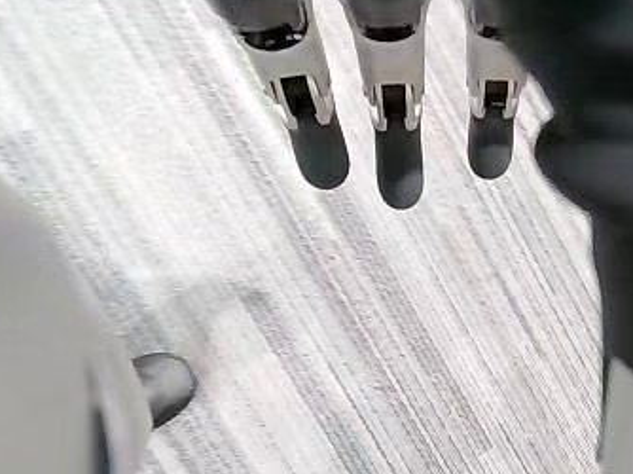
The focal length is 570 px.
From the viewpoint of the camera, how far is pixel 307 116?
0.493 ft

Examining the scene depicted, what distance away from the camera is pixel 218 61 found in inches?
23.14

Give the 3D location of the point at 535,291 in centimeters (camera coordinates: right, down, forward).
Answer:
(25.9, 6.2, 64.3)

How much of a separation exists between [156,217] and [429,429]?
0.343 m

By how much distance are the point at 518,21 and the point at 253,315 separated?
1.692 feet

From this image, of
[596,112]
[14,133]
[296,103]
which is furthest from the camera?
[14,133]

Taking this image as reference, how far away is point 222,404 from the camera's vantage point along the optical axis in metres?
0.543

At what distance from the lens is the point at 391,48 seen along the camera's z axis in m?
0.148

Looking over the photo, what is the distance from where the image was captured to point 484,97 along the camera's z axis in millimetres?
144

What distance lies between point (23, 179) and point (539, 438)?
0.575 meters

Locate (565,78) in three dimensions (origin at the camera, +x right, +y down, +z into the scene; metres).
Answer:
(0.027, -0.017, 0.060)

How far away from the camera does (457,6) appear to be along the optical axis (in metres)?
0.670

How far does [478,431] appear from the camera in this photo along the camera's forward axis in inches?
23.58

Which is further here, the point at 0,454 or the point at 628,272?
the point at 0,454

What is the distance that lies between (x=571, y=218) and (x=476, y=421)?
27.7cm

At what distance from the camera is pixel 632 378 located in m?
0.065

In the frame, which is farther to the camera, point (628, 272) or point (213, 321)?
point (213, 321)

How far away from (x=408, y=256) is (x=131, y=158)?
0.280 meters

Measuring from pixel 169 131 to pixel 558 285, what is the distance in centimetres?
45.7

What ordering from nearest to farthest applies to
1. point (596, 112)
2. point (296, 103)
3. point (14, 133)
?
point (596, 112), point (296, 103), point (14, 133)

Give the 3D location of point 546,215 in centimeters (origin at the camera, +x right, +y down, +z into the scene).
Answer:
(27.9, -2.9, 66.2)

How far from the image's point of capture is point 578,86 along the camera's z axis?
0.192 feet

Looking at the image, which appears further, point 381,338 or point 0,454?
point 381,338
